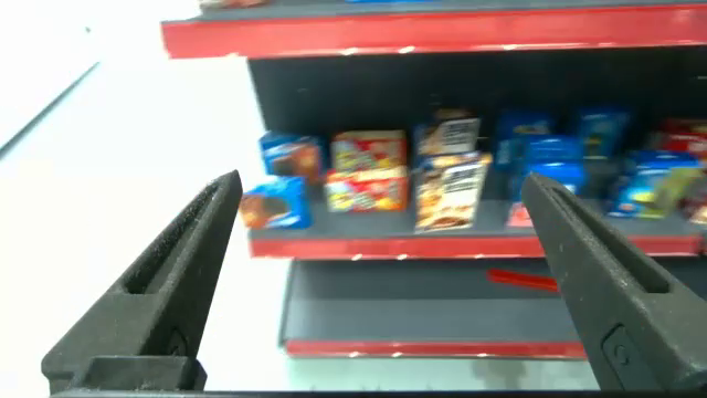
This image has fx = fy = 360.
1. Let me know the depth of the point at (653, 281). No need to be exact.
8 centimetres.
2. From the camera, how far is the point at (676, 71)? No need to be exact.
73 centimetres.
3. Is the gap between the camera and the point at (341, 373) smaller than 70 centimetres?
No.
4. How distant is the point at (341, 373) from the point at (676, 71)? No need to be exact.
101 centimetres.
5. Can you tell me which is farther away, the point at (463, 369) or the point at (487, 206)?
The point at (463, 369).
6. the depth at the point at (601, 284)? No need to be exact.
8 centimetres.
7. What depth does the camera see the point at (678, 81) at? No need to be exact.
74 centimetres.
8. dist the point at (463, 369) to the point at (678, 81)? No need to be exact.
82 centimetres.
